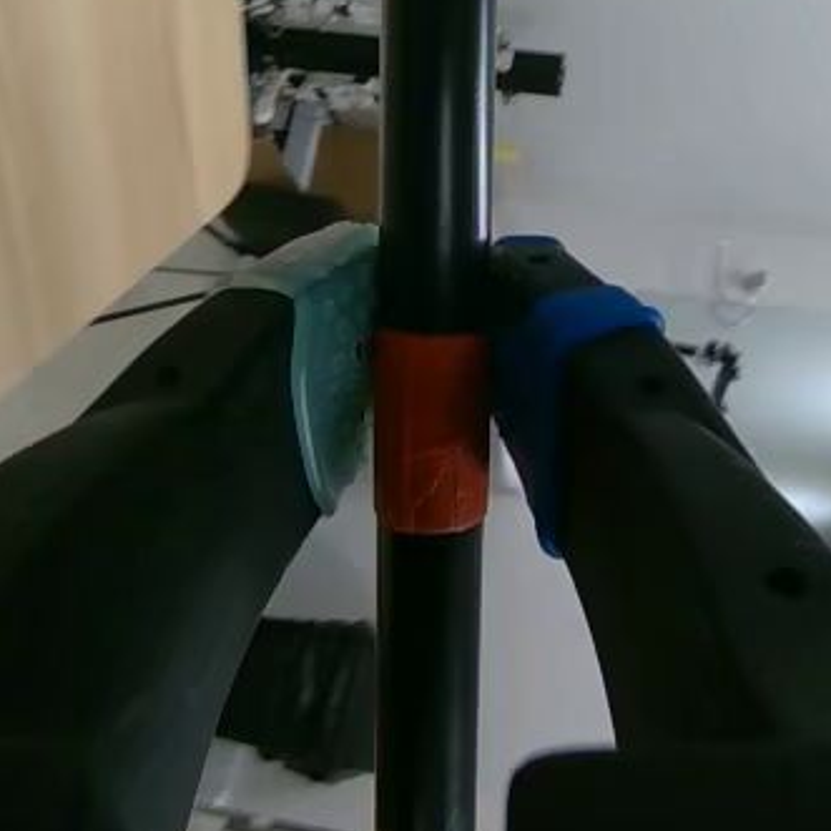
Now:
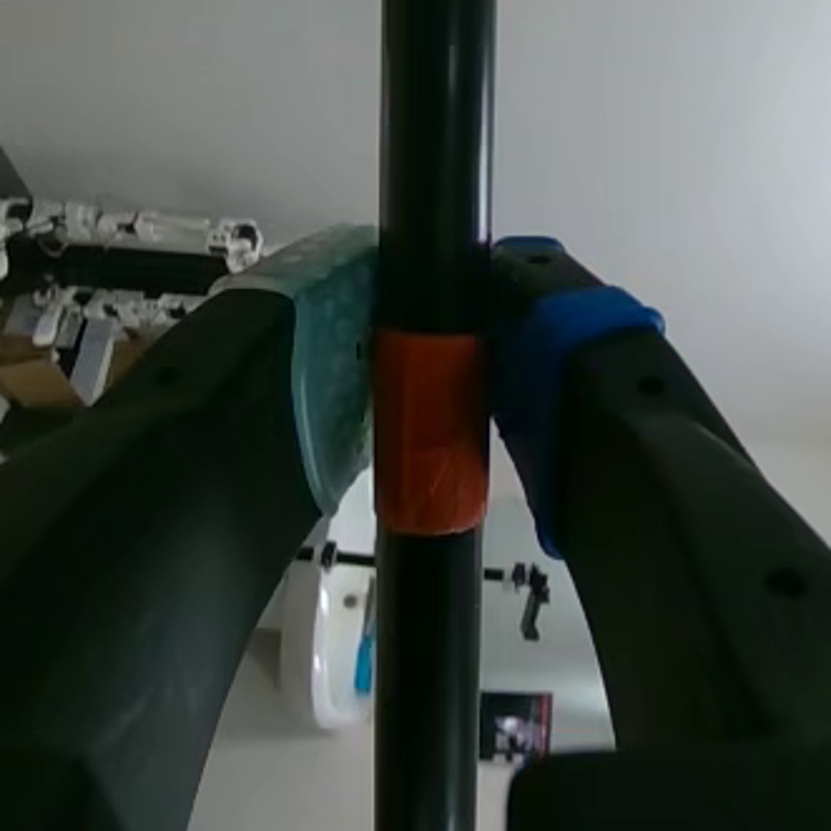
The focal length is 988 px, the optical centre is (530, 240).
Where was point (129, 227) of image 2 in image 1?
[343, 9]
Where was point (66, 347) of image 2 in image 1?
[278, 129]
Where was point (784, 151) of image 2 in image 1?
out of view
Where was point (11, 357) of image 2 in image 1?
hidden
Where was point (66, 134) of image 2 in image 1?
out of view
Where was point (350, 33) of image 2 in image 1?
out of view
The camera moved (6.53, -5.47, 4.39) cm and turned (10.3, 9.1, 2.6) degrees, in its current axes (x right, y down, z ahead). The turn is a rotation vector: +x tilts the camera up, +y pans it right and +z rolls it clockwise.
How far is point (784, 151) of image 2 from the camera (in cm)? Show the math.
Same point in image 1: out of view, so can't triangulate
Depth by eye ≈ 160.4 cm
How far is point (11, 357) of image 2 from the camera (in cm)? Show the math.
Same point in image 1: hidden, so can't triangulate
Depth by eye ≈ 190.7 cm
